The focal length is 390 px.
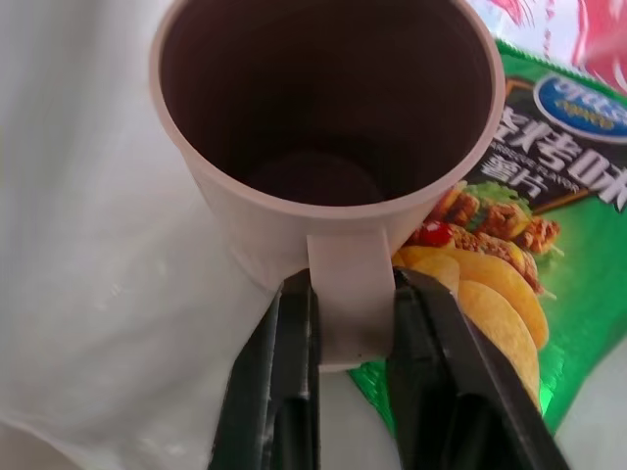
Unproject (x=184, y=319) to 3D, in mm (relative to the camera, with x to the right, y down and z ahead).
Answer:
(-44, 30, 139)

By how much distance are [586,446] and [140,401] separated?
14.6 cm

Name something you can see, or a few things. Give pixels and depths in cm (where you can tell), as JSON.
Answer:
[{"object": "green snack packet", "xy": [549, 265], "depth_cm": 14.6}, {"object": "pink cup", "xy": [323, 128]}]

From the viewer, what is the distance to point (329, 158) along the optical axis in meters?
0.157

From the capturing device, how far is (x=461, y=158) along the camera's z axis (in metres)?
0.085

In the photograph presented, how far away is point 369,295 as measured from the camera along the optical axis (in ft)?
0.259

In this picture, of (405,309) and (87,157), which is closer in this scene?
(405,309)

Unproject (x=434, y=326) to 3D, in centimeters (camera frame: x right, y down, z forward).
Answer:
(2.2, 1.6, 6.8)

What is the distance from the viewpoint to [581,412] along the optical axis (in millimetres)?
132

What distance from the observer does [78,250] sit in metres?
0.149

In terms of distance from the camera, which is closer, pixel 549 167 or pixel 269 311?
pixel 269 311

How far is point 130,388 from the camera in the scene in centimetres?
12.5

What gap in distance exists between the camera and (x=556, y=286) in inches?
5.63

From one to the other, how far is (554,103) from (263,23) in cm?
14.5

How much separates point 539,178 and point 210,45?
13.8 cm

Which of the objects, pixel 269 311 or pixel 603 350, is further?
pixel 603 350

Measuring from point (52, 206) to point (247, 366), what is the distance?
0.454 feet

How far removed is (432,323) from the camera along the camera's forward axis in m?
0.069
